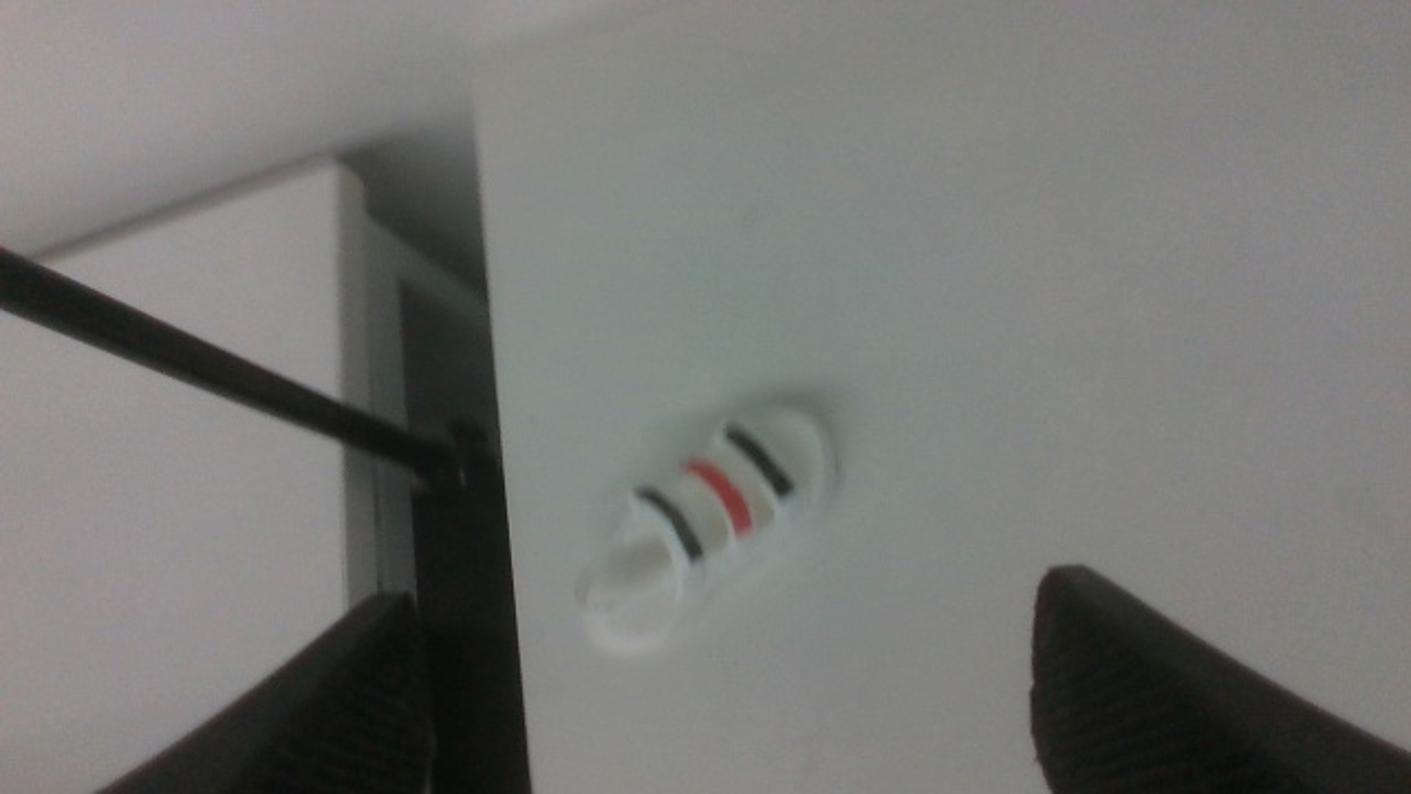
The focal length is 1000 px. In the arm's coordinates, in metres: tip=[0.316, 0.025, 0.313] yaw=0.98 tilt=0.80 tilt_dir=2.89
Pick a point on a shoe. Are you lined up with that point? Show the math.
Shoe: pixel (706, 526)
Spot straight below the gripper: (991, 721)
Gap right in the picture ≈ -0.092 m
Gap up in the picture ≈ 0.076 m
Picture right, in the arm's axes = (cos(yaw), sin(yaw)) = (cos(0.98), sin(0.98)) = (0.557, 0.830)
Picture up, in the arm's axes = (-sin(yaw), cos(yaw)) = (-0.830, 0.557)
Move = gap right × picture right + gap up × picture up = -0.092 × (0.557, 0.830) + 0.076 × (-0.830, 0.557) = (-0.114, -0.034) m
New position = tip + move = (0.316, 0.025) + (-0.114, -0.034) = (0.202, -0.009) m
Distance to move = √((-0.114)² + (-0.034)²) = 0.119 m
Lined up (within 0.02 m)? 0.119 ≥ 0.02, so no
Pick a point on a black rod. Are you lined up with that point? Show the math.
Black rod: pixel (221, 365)
Spot straight below the gripper: (991, 721)
Gap right in the picture ≈ -0.264 m
Gap up in the picture ≈ 0.147 m
Picture right, in the arm's axes = (cos(yaw), sin(yaw)) = (cos(0.98), sin(0.98)) = (0.557, 0.830)
Picture up, in the arm's axes = (-sin(yaw), cos(yaw)) = (-0.830, 0.557)
Move = gap right × picture right + gap up × picture up = -0.264 × (0.557, 0.830) + 0.147 × (-0.830, 0.557) = (-0.269, -0.137) m
New position = tip + move = (0.316, 0.025) + (-0.269, -0.137) = (0.047, -0.112) m
Distance to move = √((-0.269)² + (-0.137)²) = 0.302 m
Lined up (within 0.02 m)? 0.302 ≥ 0.02, so no
